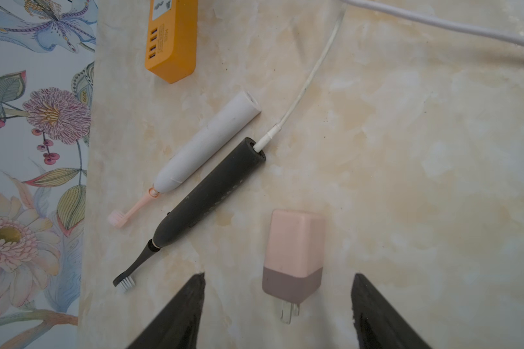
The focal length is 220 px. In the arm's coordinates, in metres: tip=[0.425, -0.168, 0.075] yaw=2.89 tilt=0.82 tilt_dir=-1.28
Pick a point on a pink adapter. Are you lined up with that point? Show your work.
Pink adapter: at (293, 253)
Going straight down, the gripper lands at: (303, 272)
Error right in the picture ≈ -0.005 m
Error up in the picture ≈ 0.009 m
Picture right, in the arm's axes = (cos(yaw), sin(yaw)) = (cos(2.89), sin(2.89)) = (-0.969, 0.249)
Picture up, in the arm's axes = (-sin(yaw), cos(yaw)) = (-0.249, -0.969)
Move = error right × picture right + error up × picture up = -0.005 × (-0.969, 0.249) + 0.009 × (-0.249, -0.969) = (0.003, -0.010) m
New position = tip + move = (0.425, -0.168) + (0.003, -0.010) = (0.428, -0.178) m
Distance to move = √(0.003² + (-0.010)²) = 0.010 m
Lined up (within 0.02 m)? 0.010 < 0.02, so yes
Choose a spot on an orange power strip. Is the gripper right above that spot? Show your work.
Orange power strip: at (172, 24)
Going straight down, the gripper lands at: (303, 272)
Error right in the picture ≈ -0.150 m
Error up in the picture ≈ 0.219 m
Picture right, in the arm's axes = (cos(yaw), sin(yaw)) = (cos(2.89), sin(2.89)) = (-0.969, 0.249)
Picture up, in the arm's axes = (-sin(yaw), cos(yaw)) = (-0.249, -0.969)
Move = error right × picture right + error up × picture up = -0.150 × (-0.969, 0.249) + 0.219 × (-0.249, -0.969) = (0.091, -0.250) m
New position = tip + move = (0.425, -0.168) + (0.091, -0.250) = (0.516, -0.418) m
Distance to move = √(0.091² + (-0.250)²) = 0.266 m
Lined up (within 0.02 m)? 0.266 ≥ 0.02, so no
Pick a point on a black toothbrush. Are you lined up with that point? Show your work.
Black toothbrush: at (212, 189)
Going straight down, the gripper lands at: (303, 272)
Error right in the picture ≈ -0.088 m
Error up in the picture ≈ 0.048 m
Picture right, in the arm's axes = (cos(yaw), sin(yaw)) = (cos(2.89), sin(2.89)) = (-0.969, 0.249)
Picture up, in the arm's axes = (-sin(yaw), cos(yaw)) = (-0.249, -0.969)
Move = error right × picture right + error up × picture up = -0.088 × (-0.969, 0.249) + 0.048 × (-0.249, -0.969) = (0.073, -0.068) m
New position = tip + move = (0.425, -0.168) + (0.073, -0.068) = (0.498, -0.236) m
Distance to move = √(0.073² + (-0.068)²) = 0.100 m
Lined up (within 0.02 m)? 0.100 ≥ 0.02, so no
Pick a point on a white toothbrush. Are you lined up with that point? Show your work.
White toothbrush: at (207, 145)
Going straight down, the gripper lands at: (303, 272)
Error right in the picture ≈ -0.100 m
Error up in the picture ≈ 0.086 m
Picture right, in the arm's axes = (cos(yaw), sin(yaw)) = (cos(2.89), sin(2.89)) = (-0.969, 0.249)
Picture up, in the arm's axes = (-sin(yaw), cos(yaw)) = (-0.249, -0.969)
Move = error right × picture right + error up × picture up = -0.100 × (-0.969, 0.249) + 0.086 × (-0.249, -0.969) = (0.075, -0.108) m
New position = tip + move = (0.425, -0.168) + (0.075, -0.108) = (0.500, -0.276) m
Distance to move = √(0.075² + (-0.108)²) = 0.131 m
Lined up (within 0.02 m)? 0.131 ≥ 0.02, so no
